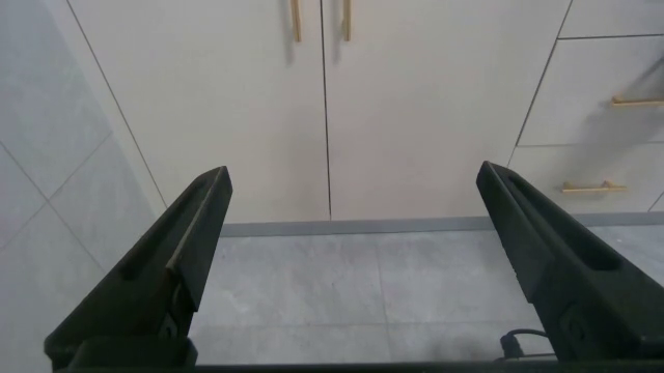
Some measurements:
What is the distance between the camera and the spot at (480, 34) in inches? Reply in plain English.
About 23.1 in.
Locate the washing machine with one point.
I can't tell, because I don't see any washing machine.
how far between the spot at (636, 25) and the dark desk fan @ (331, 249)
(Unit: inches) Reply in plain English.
I don't see the dark desk fan anywhere in the frame.
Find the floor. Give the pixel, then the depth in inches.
(342, 290), 34.3 in
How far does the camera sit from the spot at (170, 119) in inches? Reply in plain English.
27.3 in.
